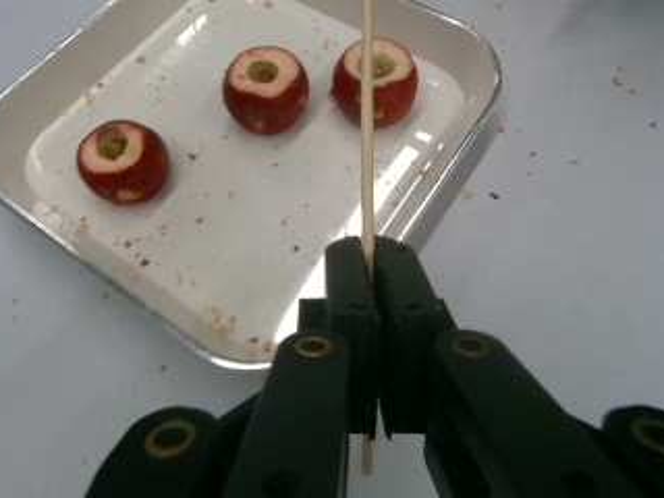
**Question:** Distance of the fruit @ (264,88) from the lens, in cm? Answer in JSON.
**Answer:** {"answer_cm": 15.4}

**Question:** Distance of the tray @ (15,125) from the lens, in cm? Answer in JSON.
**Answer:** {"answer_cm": 16.3}

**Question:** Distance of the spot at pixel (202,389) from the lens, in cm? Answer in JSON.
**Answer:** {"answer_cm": 13.7}

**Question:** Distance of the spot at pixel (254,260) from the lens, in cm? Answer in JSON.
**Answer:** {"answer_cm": 15.0}

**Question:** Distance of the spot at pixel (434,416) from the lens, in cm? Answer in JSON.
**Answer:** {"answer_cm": 7.4}

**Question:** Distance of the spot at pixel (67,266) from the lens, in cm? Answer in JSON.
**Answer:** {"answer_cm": 15.3}

